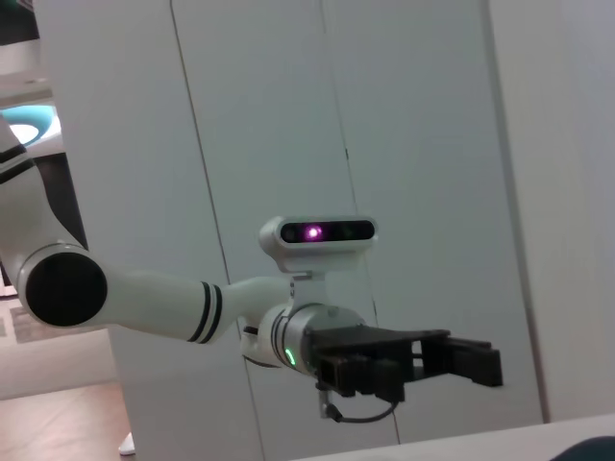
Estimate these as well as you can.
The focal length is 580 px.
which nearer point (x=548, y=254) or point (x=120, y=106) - point (x=548, y=254)
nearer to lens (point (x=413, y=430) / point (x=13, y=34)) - point (x=413, y=430)
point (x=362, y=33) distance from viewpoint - 1.39 meters
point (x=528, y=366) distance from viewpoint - 1.44 meters
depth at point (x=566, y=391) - 1.33 meters
